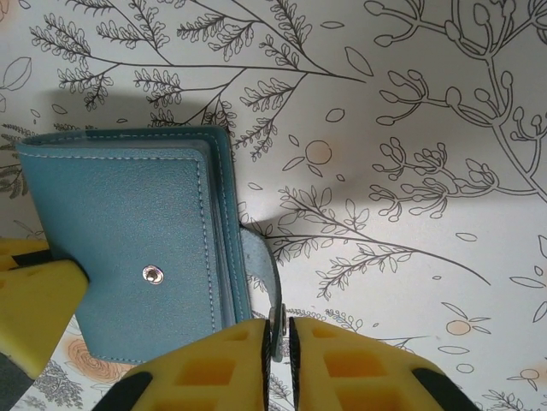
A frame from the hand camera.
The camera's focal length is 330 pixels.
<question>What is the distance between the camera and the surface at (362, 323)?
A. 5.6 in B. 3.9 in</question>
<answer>A</answer>
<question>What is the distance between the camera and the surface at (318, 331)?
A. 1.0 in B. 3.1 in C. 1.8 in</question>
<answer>B</answer>
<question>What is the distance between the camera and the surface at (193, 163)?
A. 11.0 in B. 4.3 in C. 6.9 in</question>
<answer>B</answer>
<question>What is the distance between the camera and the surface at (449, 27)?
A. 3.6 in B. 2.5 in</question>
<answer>A</answer>
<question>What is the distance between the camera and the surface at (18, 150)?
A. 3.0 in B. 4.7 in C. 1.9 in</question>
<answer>B</answer>
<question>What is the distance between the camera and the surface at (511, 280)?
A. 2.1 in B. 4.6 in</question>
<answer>B</answer>
